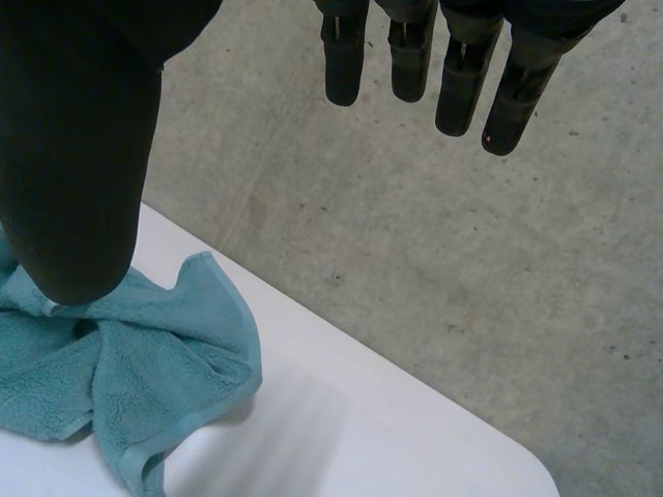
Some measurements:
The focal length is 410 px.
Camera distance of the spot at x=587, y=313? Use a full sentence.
Measured from the camera, the spot at x=587, y=313 is 60.1cm away.
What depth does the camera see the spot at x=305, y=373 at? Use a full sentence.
From the viewpoint of this photo, the spot at x=305, y=373 is 58.6cm away.
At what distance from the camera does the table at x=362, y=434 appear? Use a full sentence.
The estimated depth of the table at x=362, y=434 from the camera is 53.2cm.
